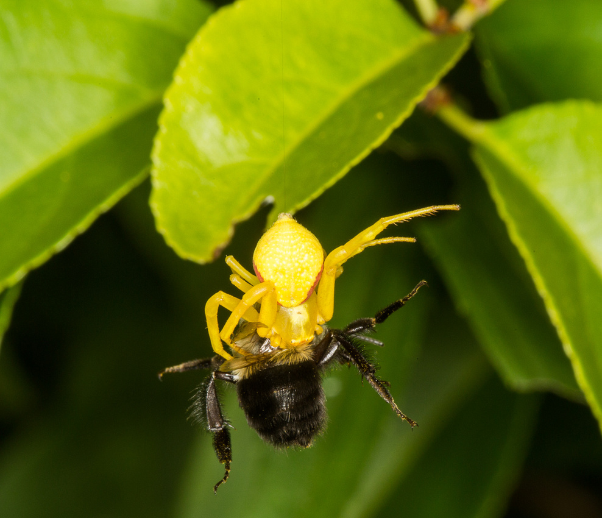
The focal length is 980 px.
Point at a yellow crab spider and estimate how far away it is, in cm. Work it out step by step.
Pixel: (290, 283)
Endpoints: (210, 336), (455, 205)
Span in pixels = sqrt((455 - 210)**2 + (336 - 205)**2) = 278 px
Real span ~ 1.9 cm
Depth = focal length * real span / span in pixels = 980 * 1.9 / 278 = 6.7 cm
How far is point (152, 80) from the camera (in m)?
0.066
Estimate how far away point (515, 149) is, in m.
0.068
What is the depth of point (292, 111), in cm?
6.2
